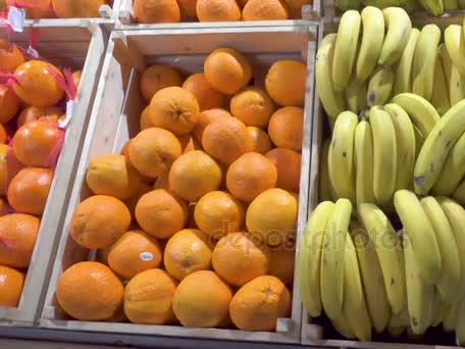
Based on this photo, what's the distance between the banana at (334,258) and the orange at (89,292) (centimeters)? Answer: 36.4 centimeters
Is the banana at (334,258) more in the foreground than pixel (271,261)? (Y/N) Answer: Y
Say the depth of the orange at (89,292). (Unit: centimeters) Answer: 83.9 centimeters
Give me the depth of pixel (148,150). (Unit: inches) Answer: 36.0 inches
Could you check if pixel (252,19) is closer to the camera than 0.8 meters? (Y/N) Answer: N
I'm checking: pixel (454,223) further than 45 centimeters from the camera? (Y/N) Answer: Y
